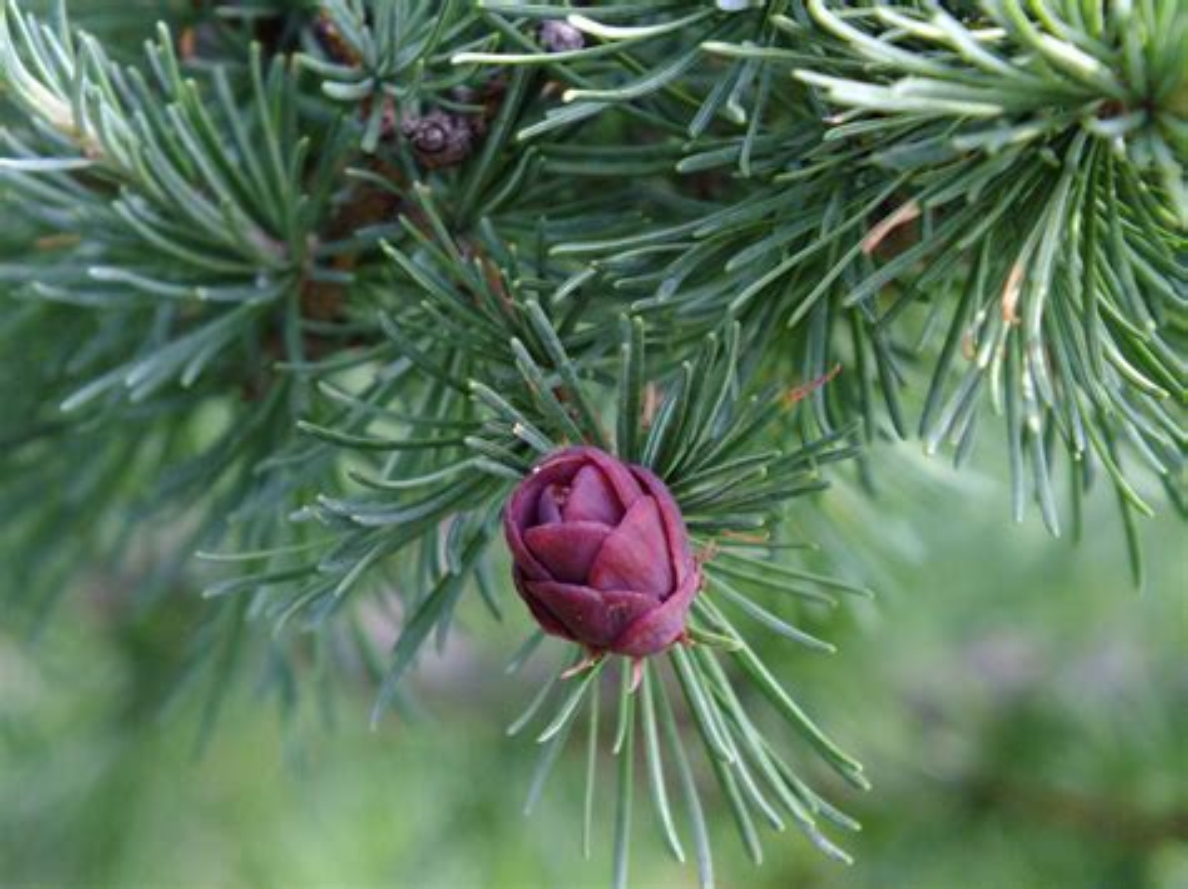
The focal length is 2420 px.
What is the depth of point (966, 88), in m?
0.167
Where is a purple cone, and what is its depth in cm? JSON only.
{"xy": [602, 552], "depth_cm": 17.3}
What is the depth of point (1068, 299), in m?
0.191
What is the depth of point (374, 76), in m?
0.203
